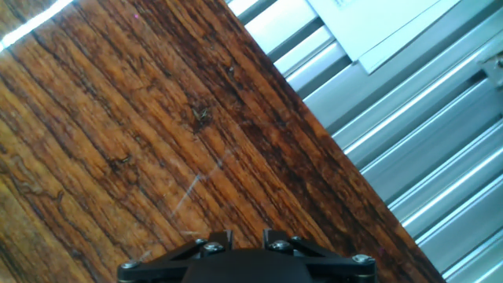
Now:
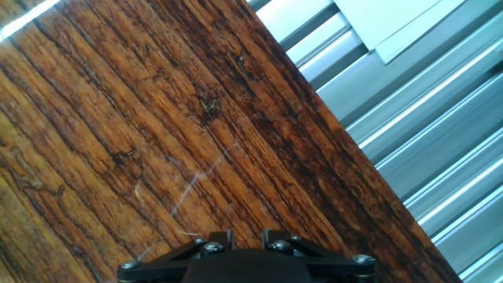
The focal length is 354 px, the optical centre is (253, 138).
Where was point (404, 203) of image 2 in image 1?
[389, 206]
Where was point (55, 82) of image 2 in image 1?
[53, 92]
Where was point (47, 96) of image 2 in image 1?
[46, 105]
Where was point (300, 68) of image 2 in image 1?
[287, 78]
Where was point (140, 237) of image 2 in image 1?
[136, 240]
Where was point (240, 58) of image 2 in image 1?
[230, 69]
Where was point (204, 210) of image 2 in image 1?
[197, 213]
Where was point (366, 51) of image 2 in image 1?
[350, 62]
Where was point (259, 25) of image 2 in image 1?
[248, 38]
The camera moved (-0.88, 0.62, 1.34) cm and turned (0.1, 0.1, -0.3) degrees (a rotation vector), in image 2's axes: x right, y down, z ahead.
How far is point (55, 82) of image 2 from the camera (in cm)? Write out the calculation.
Same point in image 1: (53, 92)
Lens distortion: small
With the camera's turn undone = (53, 92) rotated by (-0.1, -0.1, 0.3) degrees = (52, 92)
Disparity in y = 92 - 82 = 10 px
Pixels from centre = 92 - 138 = -46 px
Depth = (focal length · move down - pixels from centre · move ahead) / disparity = (354 · 0.62 - (-46) · 1.34) / 10 = (219.48 - (-61.64)) / 10 = 281.12 / 10 = 28.1 cm
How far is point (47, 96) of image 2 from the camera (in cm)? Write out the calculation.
Same point in image 1: (46, 105)
Lens distortion: small
With the camera's turn undone = (46, 105) rotated by (-0.1, -0.1, 0.3) degrees = (45, 105)
Disparity in y = 105 - 96 = 9 px, too small to triangulate
Estimated depth ≈ 28.2 cm
